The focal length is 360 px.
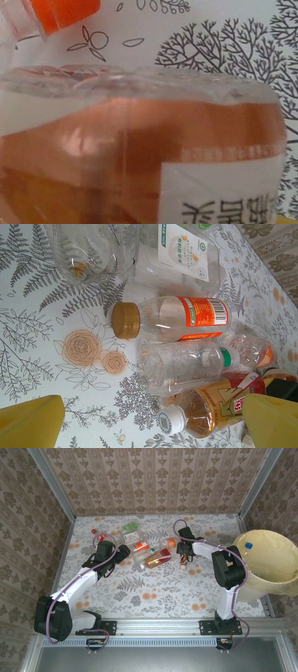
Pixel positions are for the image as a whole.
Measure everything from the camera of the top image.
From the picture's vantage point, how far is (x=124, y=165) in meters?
0.05

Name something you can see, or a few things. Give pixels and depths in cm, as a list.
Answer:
- brown-labelled bottle [127, 192]: 5.1 cm

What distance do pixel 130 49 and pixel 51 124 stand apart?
2.48 inches

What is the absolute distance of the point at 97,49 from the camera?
0.11 m

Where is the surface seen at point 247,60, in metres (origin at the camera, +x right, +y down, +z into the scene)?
(0.030, -0.016, 0.113)

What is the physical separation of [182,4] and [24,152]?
0.250 ft

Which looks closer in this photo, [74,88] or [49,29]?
[74,88]

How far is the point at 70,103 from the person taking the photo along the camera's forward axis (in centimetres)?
5.3

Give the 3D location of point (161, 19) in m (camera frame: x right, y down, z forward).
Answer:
(0.004, -0.029, 0.112)

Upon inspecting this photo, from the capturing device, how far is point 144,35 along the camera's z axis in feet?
0.37

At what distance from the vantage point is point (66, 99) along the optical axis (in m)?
0.05

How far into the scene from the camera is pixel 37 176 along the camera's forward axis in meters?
0.05

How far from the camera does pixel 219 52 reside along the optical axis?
4.44 inches

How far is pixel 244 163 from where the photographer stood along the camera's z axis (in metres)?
0.06

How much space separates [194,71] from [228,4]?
0.078 ft

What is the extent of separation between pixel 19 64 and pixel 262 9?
7.8cm

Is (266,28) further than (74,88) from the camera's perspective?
Yes

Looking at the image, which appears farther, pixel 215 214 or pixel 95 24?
pixel 95 24
